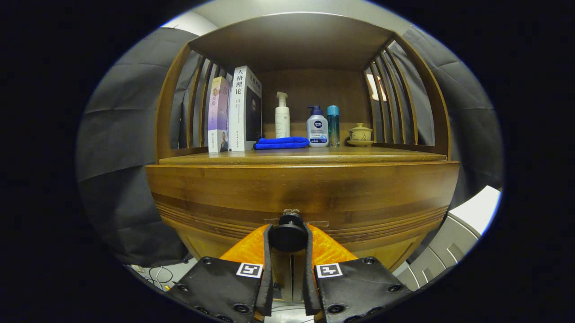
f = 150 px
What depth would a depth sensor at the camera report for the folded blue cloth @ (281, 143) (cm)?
40.6cm
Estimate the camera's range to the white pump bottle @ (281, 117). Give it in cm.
48.1cm
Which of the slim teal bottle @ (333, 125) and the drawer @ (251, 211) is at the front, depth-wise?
the drawer
